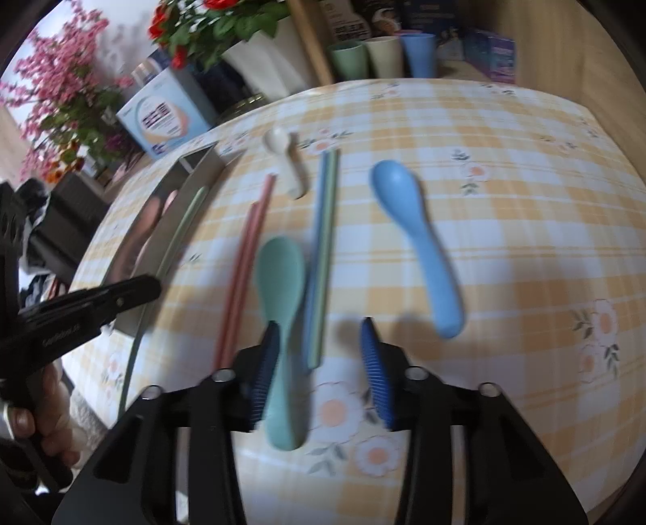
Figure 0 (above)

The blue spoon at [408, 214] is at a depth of 17.3cm.
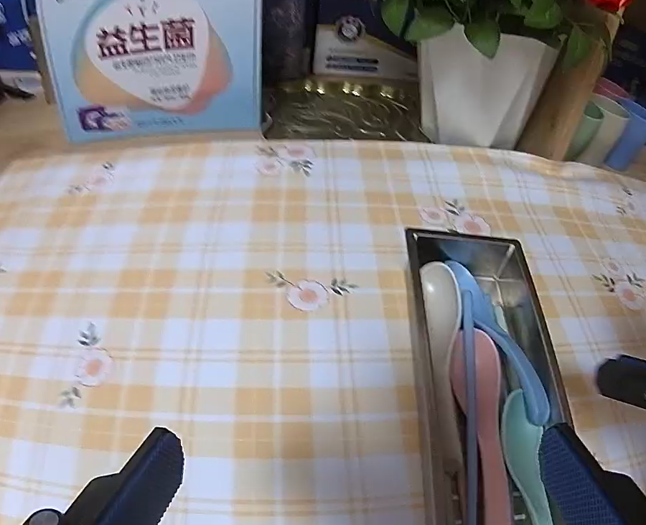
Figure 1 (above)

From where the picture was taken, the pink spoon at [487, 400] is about 25.9cm away.
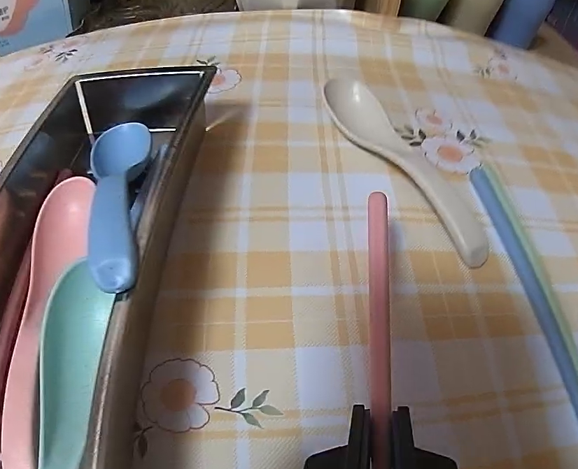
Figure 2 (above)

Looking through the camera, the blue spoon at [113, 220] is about 14.4cm away.
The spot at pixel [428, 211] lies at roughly 22.0cm from the camera.
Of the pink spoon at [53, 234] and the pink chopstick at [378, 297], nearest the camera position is the pink chopstick.
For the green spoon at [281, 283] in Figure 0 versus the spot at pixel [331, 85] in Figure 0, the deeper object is the spot at pixel [331, 85] in Figure 0.
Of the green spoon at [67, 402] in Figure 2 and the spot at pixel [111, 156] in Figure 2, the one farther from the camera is the spot at pixel [111, 156] in Figure 2.
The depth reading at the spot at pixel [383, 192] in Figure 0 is 18.9cm.
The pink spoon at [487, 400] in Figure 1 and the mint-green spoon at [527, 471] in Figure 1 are 5.4cm apart.
